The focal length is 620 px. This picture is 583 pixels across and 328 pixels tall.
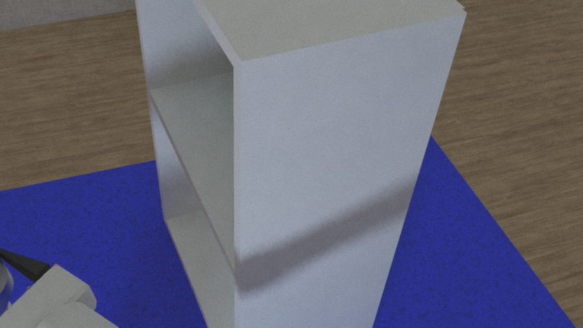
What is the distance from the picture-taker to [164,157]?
84.0 cm

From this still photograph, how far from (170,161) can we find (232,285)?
0.19m

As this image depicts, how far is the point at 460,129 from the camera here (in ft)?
7.76

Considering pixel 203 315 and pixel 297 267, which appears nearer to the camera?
pixel 297 267

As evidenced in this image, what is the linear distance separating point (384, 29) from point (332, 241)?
0.23 meters

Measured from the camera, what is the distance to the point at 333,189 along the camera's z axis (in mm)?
526

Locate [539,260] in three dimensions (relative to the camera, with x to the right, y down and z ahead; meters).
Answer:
(0.781, 0.304, 1.942)

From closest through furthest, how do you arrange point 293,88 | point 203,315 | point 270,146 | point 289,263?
point 293,88 < point 270,146 < point 289,263 < point 203,315

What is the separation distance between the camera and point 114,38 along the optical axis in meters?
2.64

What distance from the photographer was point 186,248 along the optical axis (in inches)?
35.13

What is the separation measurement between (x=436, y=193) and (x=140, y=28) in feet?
1.84

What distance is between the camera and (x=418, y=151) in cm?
54.3

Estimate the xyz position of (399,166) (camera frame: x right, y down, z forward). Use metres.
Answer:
(0.096, 0.002, 0.545)

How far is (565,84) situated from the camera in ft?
8.56

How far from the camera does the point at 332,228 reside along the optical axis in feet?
1.86

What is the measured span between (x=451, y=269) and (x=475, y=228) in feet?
0.32

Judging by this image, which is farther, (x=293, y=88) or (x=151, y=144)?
(x=151, y=144)

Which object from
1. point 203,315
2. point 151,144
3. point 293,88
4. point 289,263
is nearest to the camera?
point 293,88

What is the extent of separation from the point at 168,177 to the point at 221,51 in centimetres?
21.2

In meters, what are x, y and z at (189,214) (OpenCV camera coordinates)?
(-0.156, 0.077, 0.938)

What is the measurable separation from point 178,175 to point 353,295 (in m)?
0.33

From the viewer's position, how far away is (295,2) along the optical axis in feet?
1.45

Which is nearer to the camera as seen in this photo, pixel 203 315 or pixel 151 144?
pixel 203 315
